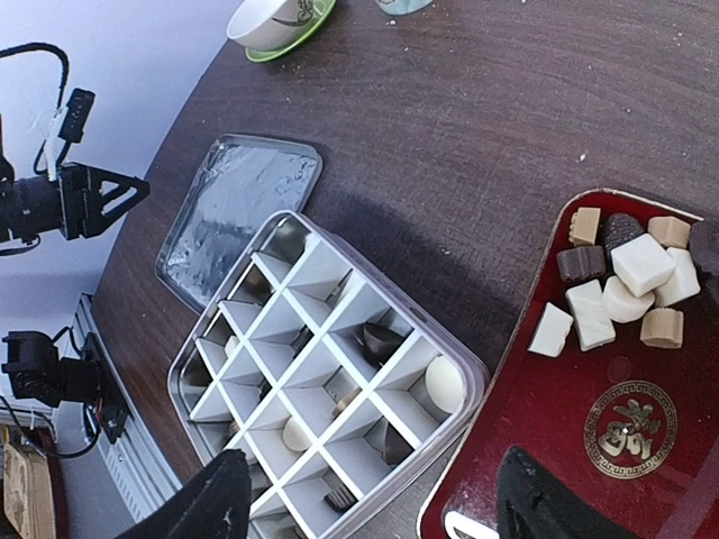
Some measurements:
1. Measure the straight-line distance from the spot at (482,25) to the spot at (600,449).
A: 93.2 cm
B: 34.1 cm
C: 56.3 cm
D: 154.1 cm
B
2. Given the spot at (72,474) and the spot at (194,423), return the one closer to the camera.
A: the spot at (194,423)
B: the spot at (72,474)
A
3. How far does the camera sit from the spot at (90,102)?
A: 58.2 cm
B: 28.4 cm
B
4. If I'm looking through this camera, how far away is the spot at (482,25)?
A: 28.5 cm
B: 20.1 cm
A
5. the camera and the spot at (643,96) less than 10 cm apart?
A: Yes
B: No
B
